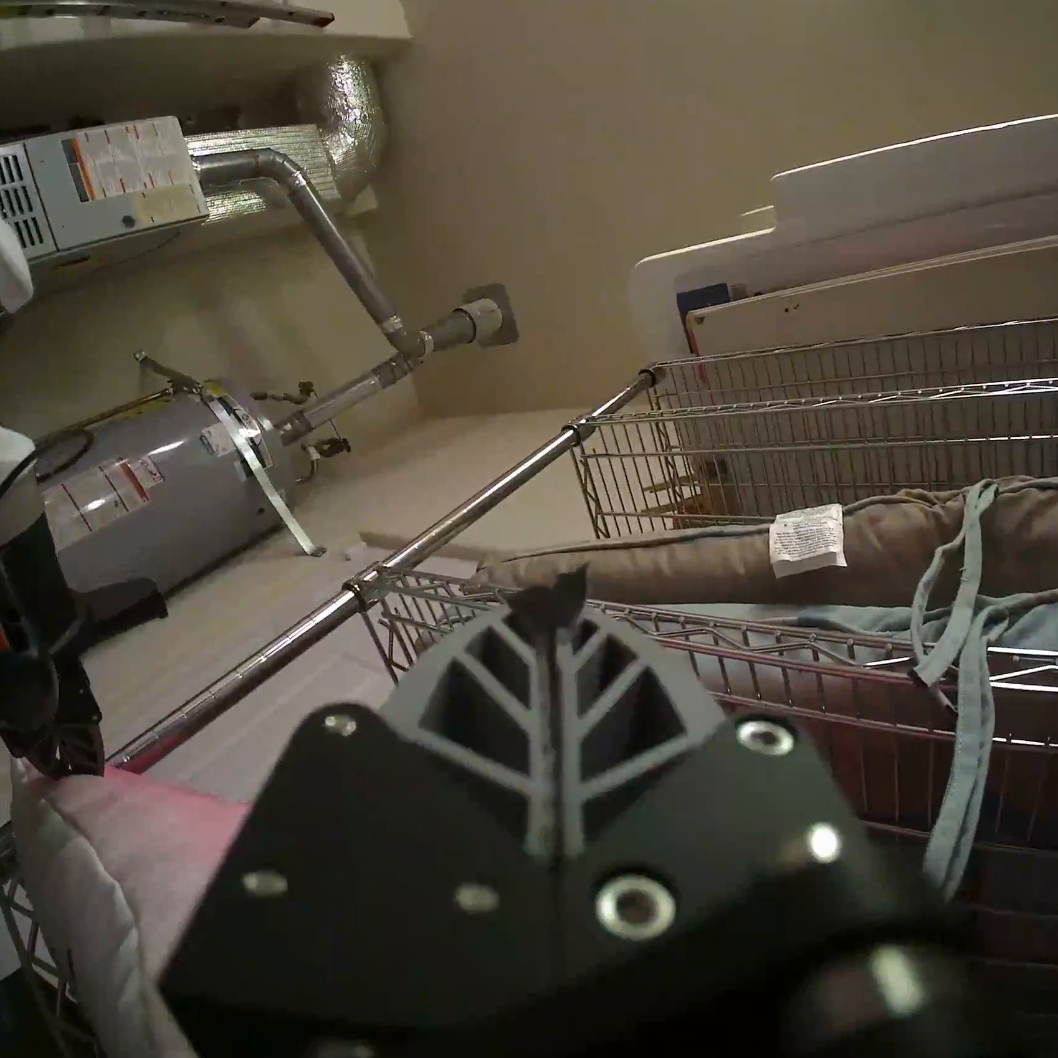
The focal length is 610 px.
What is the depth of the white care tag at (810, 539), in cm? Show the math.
True size ≈ 5.2 cm
Edges: (769, 547), (843, 533)
Size in the image = sqrt((843 - 769)^2 + (547 - 533)^2) = 75 px
Distance = focal length * true size / size in the image = 610 * 5.2 / 75 = 42.3 cm
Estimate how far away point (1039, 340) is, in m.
0.668
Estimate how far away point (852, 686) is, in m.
0.327
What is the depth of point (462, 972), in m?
0.044
